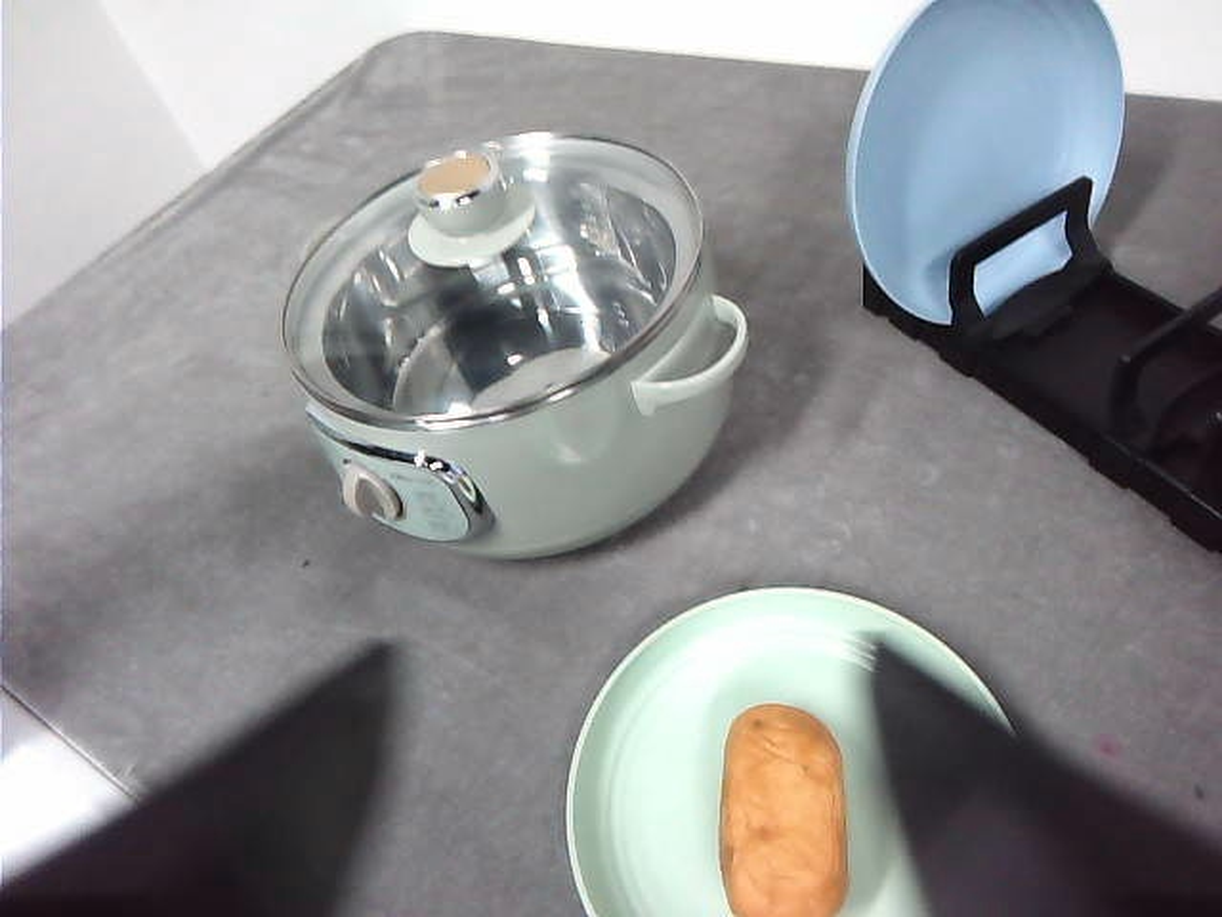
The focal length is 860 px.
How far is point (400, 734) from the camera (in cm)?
46.1
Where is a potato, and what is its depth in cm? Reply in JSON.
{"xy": [783, 778], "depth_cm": 35.3}
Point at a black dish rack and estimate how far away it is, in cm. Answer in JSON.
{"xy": [1093, 354], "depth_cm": 52.0}
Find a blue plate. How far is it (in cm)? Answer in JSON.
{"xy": [990, 106], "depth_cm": 51.7}
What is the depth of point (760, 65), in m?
0.828
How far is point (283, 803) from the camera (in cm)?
14.5
